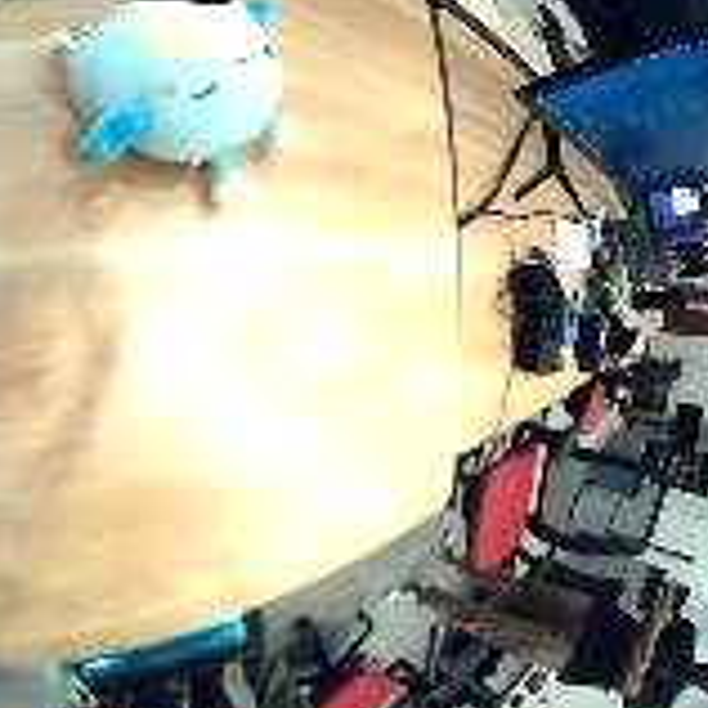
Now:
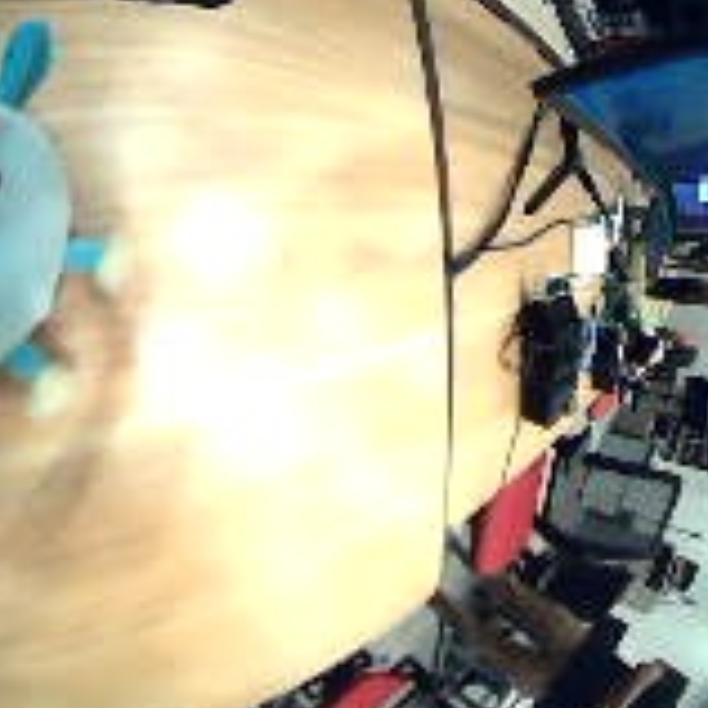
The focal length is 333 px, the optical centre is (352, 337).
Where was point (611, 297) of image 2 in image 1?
[594, 291]
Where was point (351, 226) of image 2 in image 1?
[396, 163]
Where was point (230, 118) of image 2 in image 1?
[332, 85]
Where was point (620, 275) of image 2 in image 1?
[602, 274]
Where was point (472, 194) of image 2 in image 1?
[469, 172]
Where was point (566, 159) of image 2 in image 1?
[549, 162]
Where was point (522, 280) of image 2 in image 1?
[512, 248]
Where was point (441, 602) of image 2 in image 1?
[437, 598]
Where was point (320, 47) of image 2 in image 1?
[380, 55]
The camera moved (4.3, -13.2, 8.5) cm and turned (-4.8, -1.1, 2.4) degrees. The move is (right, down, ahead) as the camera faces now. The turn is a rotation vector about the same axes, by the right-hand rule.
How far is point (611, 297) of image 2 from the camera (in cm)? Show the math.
Match in image 1: (594, 291)
Lens distortion: too large to triangulate
Estimated depth ≈ 69.7 cm
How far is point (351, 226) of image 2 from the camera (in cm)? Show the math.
Match in image 1: (396, 163)
Lens distortion: too large to triangulate
Estimated depth ≈ 21.1 cm
